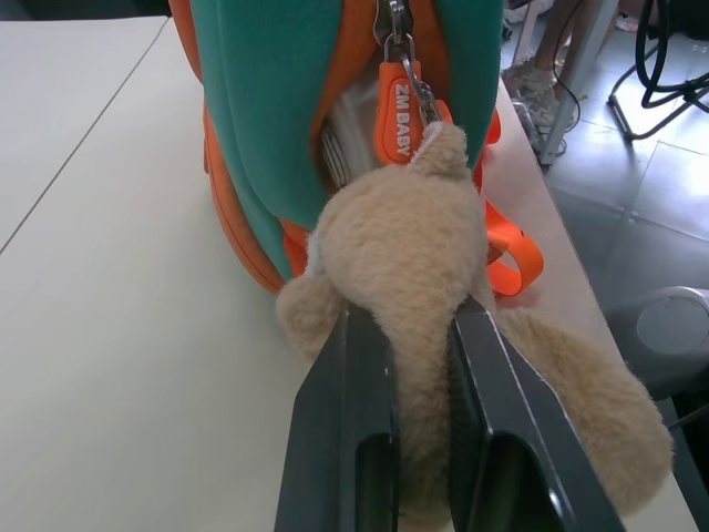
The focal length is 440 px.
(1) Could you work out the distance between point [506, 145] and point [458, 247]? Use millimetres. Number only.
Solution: 330
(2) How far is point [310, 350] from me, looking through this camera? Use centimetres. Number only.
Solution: 9.6
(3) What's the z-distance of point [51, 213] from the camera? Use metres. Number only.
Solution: 0.330
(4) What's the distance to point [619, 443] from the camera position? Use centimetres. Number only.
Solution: 8.0
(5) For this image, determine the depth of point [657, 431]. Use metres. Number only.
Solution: 0.081
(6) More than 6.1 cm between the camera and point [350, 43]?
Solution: yes
